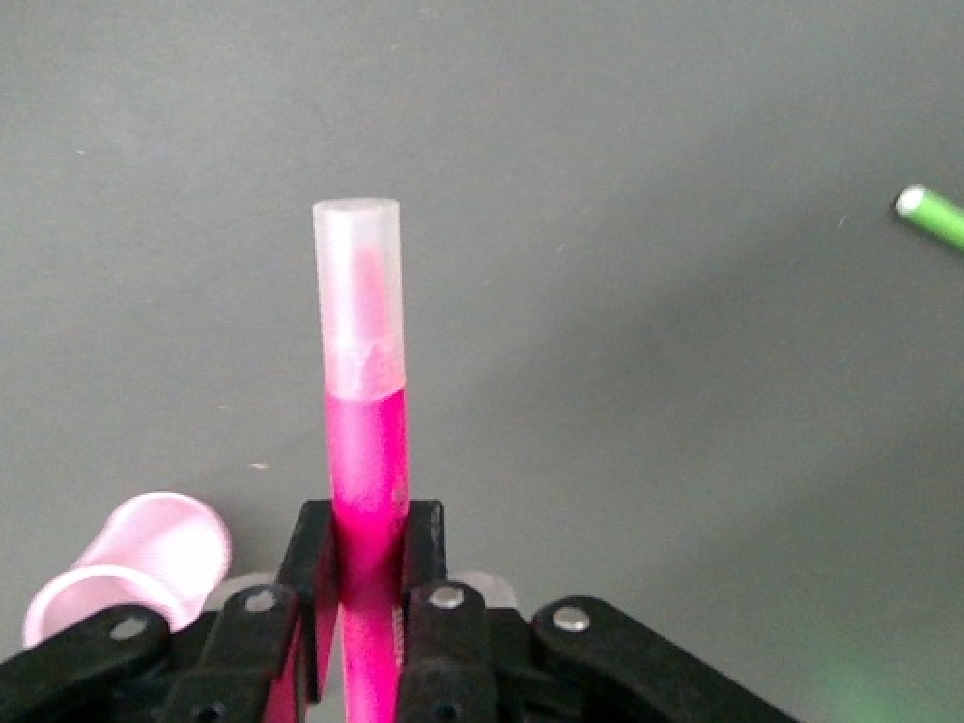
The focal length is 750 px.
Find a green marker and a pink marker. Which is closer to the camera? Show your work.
Green marker: pixel (920, 207), depth ~ 44.7 cm
Pink marker: pixel (358, 229), depth ~ 13.7 cm
Depths: 13.7 < 44.7
Closer: pink marker
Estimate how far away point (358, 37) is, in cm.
43.6
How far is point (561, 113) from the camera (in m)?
0.445
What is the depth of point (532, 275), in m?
0.464
